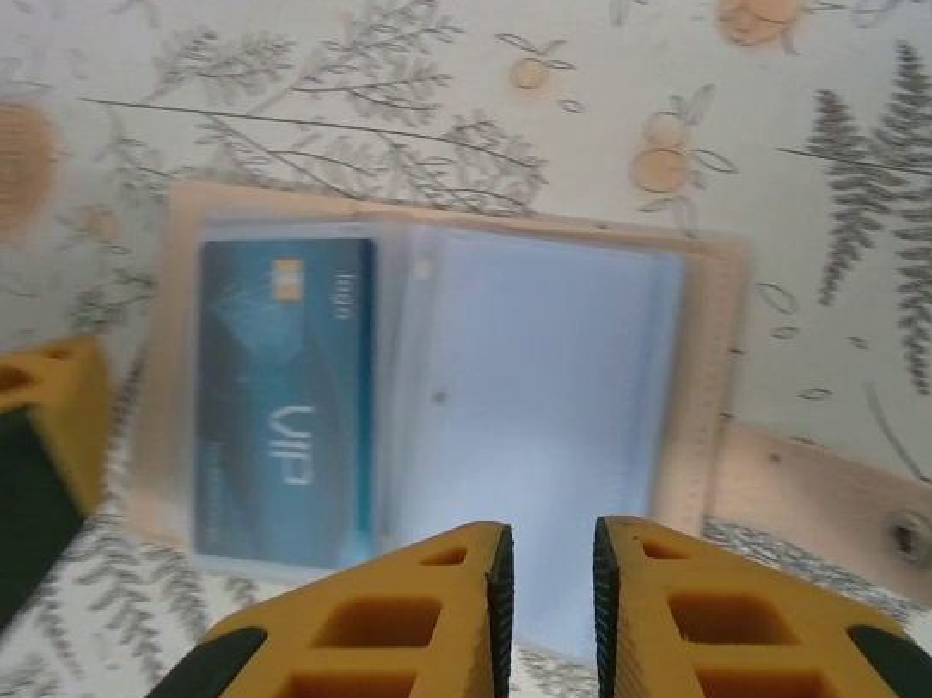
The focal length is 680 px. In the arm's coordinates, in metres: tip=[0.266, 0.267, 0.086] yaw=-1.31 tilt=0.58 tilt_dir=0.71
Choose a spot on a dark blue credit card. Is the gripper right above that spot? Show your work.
Dark blue credit card: at (282, 391)
Spot straight below the gripper: (637, 465)
Error right in the picture ≈ -0.095 m
Error up in the picture ≈ 0.017 m
Picture right, in the arm's axes = (cos(yaw), sin(yaw)) = (cos(-1.31), sin(-1.31)) = (0.258, -0.966)
Picture up, in the arm's axes = (-sin(yaw), cos(yaw)) = (0.966, 0.258)
Move = error right × picture right + error up × picture up = -0.095 × (0.258, -0.966) + 0.017 × (0.966, 0.258) = (-0.008, 0.096) m
Goal = tip + move = (0.266, 0.267) + (-0.008, 0.096) = (0.258, 0.363) m
Distance to move = √((-0.008)² + 0.096²) = 0.096 m
Lined up (within 0.02 m)? 0.096 ≥ 0.02, so no
